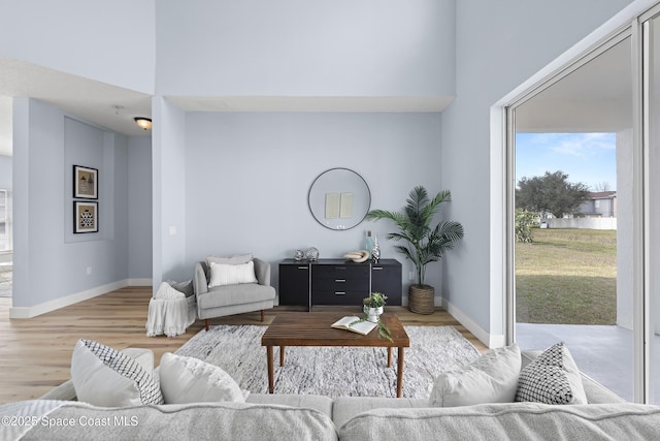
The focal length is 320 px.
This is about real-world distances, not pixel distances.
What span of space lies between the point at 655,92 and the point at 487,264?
1.80 metres

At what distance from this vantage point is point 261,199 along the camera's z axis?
4375 mm

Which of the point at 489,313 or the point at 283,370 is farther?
the point at 489,313

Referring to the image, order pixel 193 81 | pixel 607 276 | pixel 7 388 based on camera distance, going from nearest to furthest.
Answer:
pixel 607 276 → pixel 7 388 → pixel 193 81

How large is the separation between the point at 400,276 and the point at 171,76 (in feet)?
12.1

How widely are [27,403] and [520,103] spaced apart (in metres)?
3.54

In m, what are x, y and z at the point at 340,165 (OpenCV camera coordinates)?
(0.15, -0.76, 4.38)

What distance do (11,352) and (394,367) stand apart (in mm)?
3400

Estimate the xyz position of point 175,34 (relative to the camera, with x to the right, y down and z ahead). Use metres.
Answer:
(-1.86, -2.23, 3.82)

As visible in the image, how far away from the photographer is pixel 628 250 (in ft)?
5.85

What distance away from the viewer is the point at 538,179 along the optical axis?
2607 millimetres

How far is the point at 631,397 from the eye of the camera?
1804 mm

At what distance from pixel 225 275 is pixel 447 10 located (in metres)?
4.11

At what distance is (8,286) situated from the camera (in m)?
5.34

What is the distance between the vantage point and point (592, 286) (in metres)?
2.07

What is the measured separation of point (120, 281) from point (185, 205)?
2075mm

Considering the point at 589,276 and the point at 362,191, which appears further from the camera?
the point at 362,191

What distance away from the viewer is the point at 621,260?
1830 millimetres

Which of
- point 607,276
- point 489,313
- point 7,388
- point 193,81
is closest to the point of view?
point 607,276

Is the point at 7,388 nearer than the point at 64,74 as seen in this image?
Yes

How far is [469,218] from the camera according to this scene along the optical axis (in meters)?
3.48

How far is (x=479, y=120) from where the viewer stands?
10.6ft

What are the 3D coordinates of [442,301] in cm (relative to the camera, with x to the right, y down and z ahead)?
(154, 110, 433)
